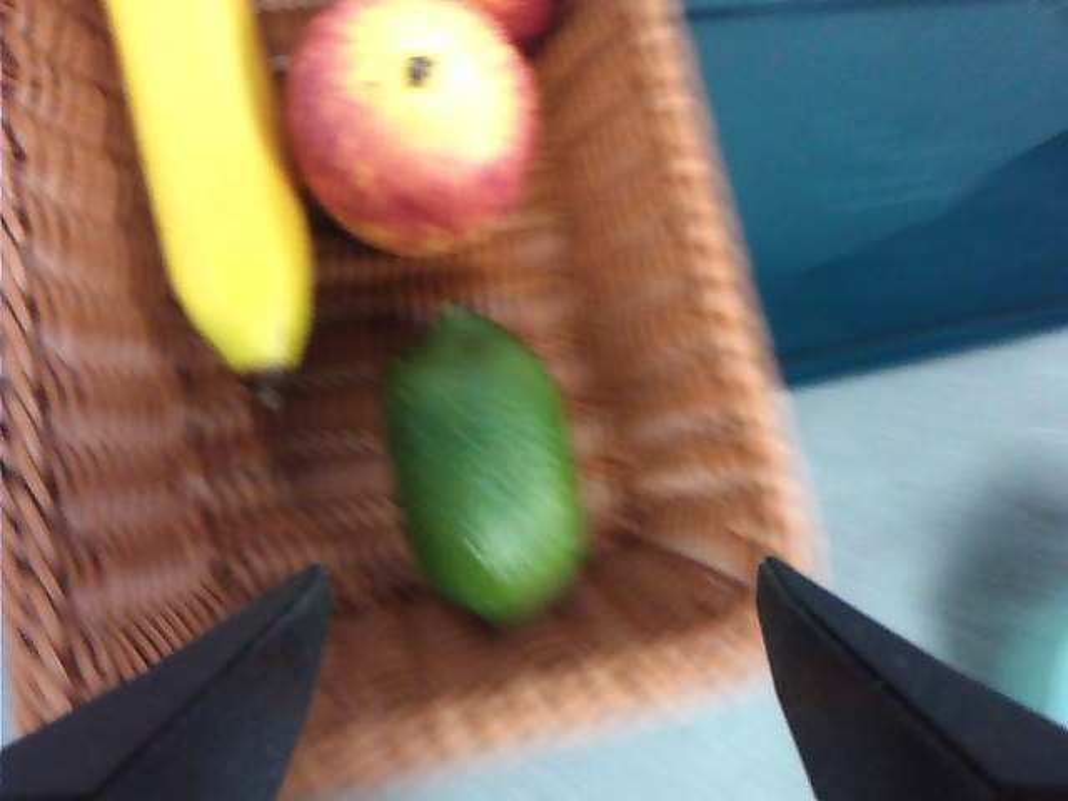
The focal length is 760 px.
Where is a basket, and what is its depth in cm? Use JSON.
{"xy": [668, 419], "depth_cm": 23.9}
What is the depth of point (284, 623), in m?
0.103
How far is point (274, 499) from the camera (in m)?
0.237
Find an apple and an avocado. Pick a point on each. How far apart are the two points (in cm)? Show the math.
Apple: at (413, 119), depth ≈ 19.8 cm
Avocado: at (486, 466), depth ≈ 19.9 cm
Difference in the image plane ≈ 9.3 cm
Depth difference = 19.9 - 19.8 = 0.1 cm
Distance = sqrt(difference in the image plane^2 + depth difference^2) = sqrt(9.3^2 + 0.1^2) = 9.3 cm
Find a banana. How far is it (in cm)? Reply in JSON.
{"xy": [214, 176], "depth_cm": 20.6}
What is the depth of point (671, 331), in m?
0.233
